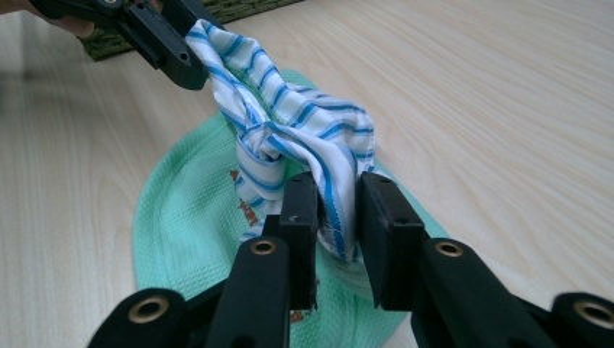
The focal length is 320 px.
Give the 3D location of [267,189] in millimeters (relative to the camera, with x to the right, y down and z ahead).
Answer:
(-15, 6, 122)

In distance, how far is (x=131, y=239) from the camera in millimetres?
175

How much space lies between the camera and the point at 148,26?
5.33 inches

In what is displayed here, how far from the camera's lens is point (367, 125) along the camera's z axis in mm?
119

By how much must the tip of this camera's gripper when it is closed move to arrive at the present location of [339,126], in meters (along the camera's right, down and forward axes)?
(0.003, -0.024, 0.003)

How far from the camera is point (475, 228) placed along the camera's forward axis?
0.17 m

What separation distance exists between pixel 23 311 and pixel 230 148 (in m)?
0.13

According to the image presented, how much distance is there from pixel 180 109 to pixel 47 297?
145 mm

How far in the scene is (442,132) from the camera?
0.725ft

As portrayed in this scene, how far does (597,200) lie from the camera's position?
7.26 inches

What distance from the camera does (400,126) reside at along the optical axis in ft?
0.74

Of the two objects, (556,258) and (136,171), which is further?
(136,171)

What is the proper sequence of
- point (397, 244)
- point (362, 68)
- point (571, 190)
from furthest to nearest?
point (362, 68)
point (571, 190)
point (397, 244)

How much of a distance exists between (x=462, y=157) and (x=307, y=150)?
0.15m

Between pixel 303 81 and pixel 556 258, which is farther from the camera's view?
pixel 303 81

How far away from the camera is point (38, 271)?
165 millimetres

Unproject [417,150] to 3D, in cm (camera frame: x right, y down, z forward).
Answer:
(7.5, -1.6, 21.1)

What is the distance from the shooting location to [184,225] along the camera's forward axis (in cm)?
17.4

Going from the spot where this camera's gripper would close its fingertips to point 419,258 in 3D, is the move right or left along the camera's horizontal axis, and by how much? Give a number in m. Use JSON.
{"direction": "right", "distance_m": 0.017}

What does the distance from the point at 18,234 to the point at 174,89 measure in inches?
5.60

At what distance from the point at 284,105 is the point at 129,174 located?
0.14m

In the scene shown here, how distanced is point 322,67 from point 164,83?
0.13 meters

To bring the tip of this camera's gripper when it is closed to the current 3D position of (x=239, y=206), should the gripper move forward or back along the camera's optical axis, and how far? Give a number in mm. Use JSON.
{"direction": "forward", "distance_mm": 68}

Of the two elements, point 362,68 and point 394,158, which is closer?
point 394,158

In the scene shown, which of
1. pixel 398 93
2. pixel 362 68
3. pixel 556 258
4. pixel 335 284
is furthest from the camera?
pixel 362 68

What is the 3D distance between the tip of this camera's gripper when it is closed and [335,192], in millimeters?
18

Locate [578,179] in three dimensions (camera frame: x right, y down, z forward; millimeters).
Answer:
(169, 3, 194)
